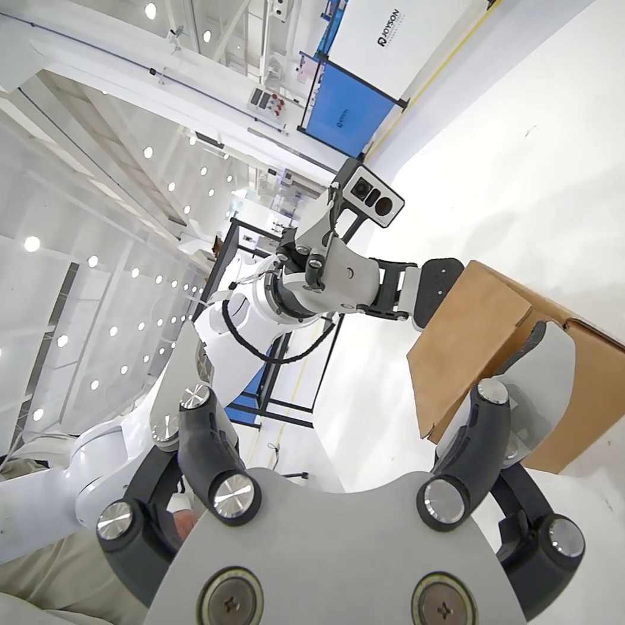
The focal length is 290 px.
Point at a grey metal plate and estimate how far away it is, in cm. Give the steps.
Pixel: (350, 559)
Endpoints: (181, 546), (490, 546)
Size in the image = 490 - 181 = 309 px
Real size ≈ 5.7 cm
Depth = focal length · real size / size in the image = 290 · 5.7 / 309 = 5.3 cm
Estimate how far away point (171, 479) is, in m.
0.08
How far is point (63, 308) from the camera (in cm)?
360.9
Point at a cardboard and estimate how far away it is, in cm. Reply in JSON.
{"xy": [485, 319], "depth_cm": 13.7}
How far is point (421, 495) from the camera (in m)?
0.06
